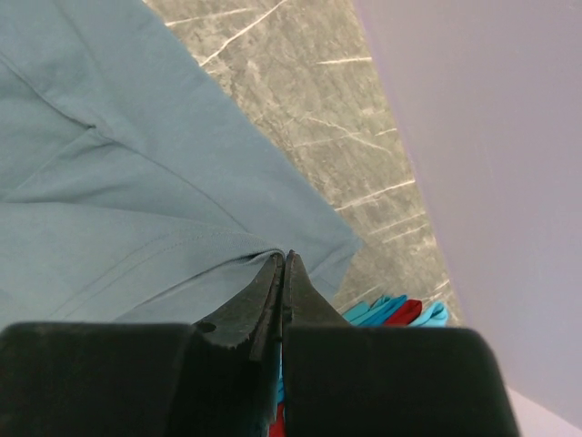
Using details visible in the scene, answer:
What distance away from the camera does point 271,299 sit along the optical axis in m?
0.095

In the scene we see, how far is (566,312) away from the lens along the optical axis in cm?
36.3

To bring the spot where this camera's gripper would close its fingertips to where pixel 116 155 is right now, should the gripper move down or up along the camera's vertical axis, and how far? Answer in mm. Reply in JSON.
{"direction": "up", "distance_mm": 66}

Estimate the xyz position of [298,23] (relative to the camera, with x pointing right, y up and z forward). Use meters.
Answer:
(0.001, 0.179, 0.329)

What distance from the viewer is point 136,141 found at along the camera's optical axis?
0.276 m

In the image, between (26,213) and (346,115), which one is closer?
(26,213)

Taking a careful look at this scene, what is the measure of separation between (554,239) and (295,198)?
24.3cm

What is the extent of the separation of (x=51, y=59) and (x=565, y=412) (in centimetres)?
66.6

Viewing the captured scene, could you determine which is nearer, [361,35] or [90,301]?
[90,301]

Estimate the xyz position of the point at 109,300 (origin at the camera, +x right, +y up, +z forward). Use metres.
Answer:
(-0.150, -0.067, 0.283)

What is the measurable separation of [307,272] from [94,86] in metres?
0.244

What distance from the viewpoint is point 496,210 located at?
1.186 feet

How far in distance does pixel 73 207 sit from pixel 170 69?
0.426ft

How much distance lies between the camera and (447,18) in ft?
0.941

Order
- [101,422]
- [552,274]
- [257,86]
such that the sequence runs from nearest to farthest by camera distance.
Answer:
[101,422] < [257,86] < [552,274]

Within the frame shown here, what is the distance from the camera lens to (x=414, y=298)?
1.529 ft

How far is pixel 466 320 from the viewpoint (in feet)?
1.714

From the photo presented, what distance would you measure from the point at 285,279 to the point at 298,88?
0.269m

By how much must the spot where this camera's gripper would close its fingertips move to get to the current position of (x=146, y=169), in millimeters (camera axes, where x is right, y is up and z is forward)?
(-116, 56, 136)

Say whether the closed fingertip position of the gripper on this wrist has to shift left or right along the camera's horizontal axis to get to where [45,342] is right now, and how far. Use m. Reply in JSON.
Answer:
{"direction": "left", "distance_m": 0.018}

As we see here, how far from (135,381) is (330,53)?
36.7 cm

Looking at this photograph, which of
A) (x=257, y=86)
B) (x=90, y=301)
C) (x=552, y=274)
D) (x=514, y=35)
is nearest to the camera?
(x=514, y=35)

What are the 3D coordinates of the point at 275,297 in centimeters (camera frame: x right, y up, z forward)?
(-0.6, -2.2, 9.8)

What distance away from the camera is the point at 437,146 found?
1.239 ft

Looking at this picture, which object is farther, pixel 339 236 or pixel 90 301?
pixel 339 236

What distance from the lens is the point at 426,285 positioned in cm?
47.3

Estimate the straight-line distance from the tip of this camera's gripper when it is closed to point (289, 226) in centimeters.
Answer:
20.4
